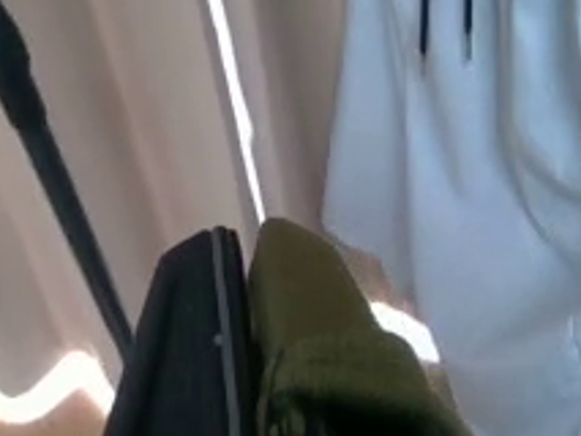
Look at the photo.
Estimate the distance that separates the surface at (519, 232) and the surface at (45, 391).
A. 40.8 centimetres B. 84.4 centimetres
B
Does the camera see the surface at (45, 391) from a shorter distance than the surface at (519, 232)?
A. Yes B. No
B
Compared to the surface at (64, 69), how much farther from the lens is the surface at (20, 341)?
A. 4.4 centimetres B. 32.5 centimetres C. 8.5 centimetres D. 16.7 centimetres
B
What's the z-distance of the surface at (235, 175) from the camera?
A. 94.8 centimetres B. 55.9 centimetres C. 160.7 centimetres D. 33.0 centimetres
A
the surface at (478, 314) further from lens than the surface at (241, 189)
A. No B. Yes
A
